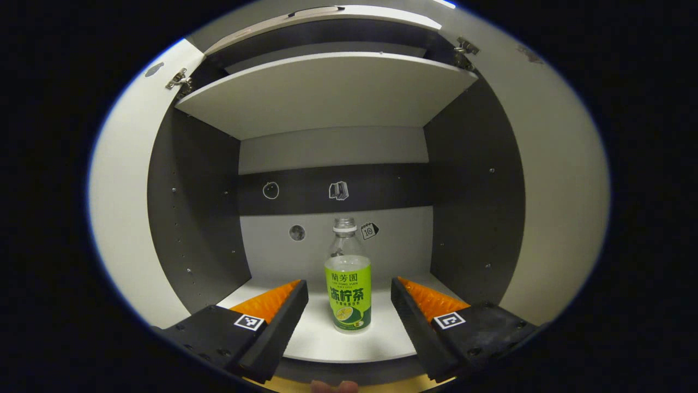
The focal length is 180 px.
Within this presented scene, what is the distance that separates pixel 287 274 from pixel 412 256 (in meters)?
0.33

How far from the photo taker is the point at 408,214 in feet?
1.32

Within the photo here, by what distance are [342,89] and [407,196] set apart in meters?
0.30

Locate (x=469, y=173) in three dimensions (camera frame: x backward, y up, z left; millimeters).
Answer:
(-247, 52, -210)

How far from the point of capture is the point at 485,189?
20.9 cm

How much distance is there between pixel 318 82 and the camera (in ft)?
0.69

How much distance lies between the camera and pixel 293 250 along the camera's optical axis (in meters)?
0.40

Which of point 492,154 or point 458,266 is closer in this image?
point 492,154

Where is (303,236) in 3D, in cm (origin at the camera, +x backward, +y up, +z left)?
(-39.6, -9.9, 10.6)

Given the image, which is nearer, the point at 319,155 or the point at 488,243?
the point at 488,243

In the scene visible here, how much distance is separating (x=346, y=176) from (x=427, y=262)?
33.5cm

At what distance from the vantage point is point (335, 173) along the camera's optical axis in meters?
0.40

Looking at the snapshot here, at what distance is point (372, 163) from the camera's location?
401 mm

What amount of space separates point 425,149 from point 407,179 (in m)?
0.11

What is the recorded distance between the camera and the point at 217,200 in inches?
12.09

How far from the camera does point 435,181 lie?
1.249 feet

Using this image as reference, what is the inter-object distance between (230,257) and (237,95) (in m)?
0.39

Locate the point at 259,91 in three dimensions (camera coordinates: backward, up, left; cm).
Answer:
(-20.5, 19.9, 14.4)

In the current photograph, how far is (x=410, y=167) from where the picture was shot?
1.318 ft

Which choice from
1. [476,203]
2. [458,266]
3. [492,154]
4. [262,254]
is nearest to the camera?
[492,154]

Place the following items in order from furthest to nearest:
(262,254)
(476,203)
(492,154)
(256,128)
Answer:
(262,254) > (256,128) > (476,203) > (492,154)

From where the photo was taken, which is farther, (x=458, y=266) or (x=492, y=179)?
(x=458, y=266)

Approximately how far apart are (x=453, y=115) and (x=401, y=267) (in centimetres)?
41.4
